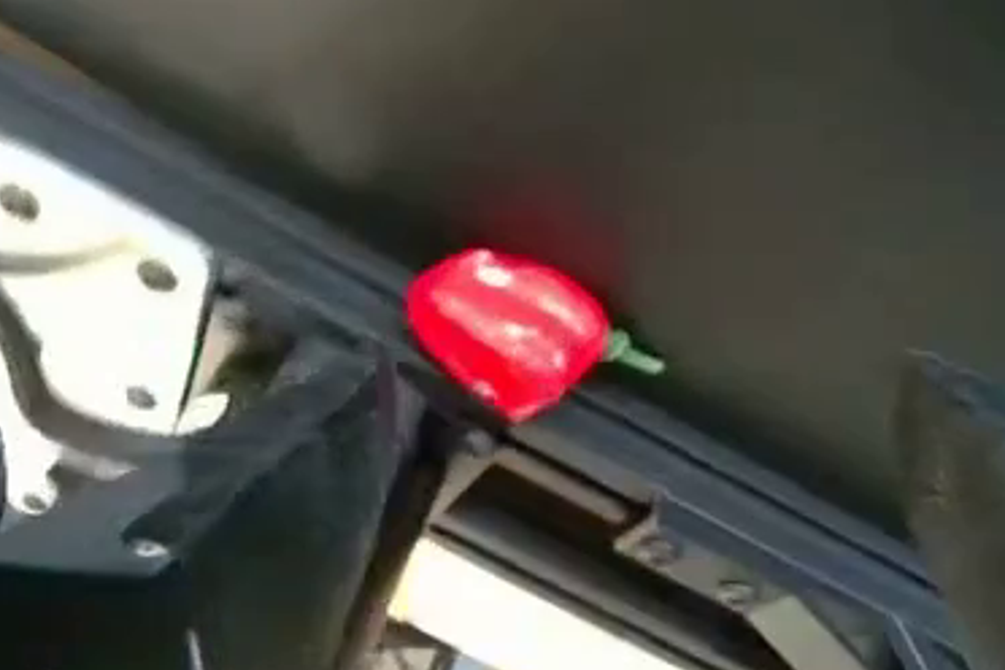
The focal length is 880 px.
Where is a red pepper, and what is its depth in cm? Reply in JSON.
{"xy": [511, 325], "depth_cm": 17.9}
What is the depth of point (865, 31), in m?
0.13
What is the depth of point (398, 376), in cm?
17.0
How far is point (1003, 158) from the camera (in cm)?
14.0
